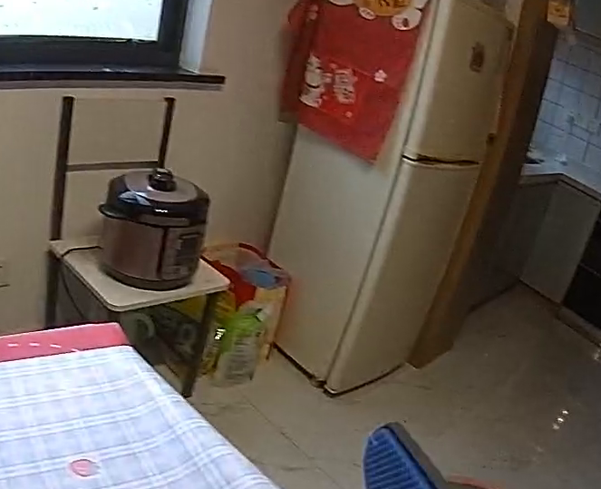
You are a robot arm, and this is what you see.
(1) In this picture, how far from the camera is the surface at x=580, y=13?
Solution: About 308 cm.
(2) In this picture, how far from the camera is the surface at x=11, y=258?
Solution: About 147 cm.
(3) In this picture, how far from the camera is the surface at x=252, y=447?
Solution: About 159 cm.
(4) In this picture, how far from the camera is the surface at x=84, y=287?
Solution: About 138 cm.
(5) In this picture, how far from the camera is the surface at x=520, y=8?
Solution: About 173 cm.
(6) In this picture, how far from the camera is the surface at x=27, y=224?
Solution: About 146 cm.
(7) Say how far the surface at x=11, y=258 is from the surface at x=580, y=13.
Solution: About 352 cm.
